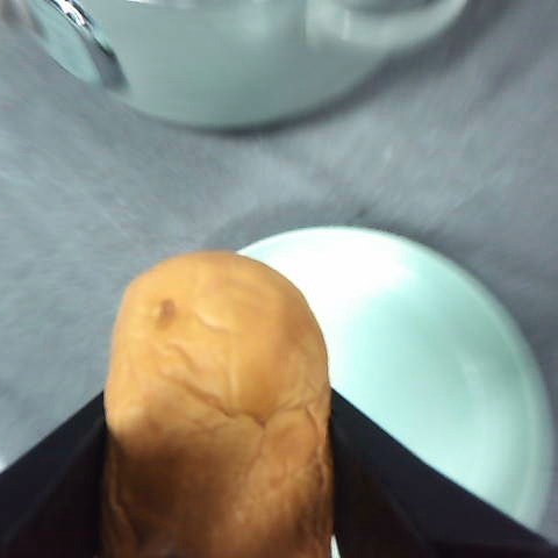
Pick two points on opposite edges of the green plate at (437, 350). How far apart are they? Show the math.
Real span ~ 18.6 cm
Edge pixels: (279, 234), (553, 452)
Span in the image = sqrt((553 - 279)**2 + (452 - 234)**2) = 350 px
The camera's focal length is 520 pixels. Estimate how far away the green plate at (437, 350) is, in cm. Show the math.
Depth = focal length * real span / span in the image = 520 * 18.6 / 350 = 27.6 cm
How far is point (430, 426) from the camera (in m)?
0.283
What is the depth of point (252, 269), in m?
0.109
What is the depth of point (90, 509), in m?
0.098
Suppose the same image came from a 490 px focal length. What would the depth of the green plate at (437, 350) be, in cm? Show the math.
Depth = focal length * real span / span in the image = 490 * 18.6 / 350 = 26.0 cm
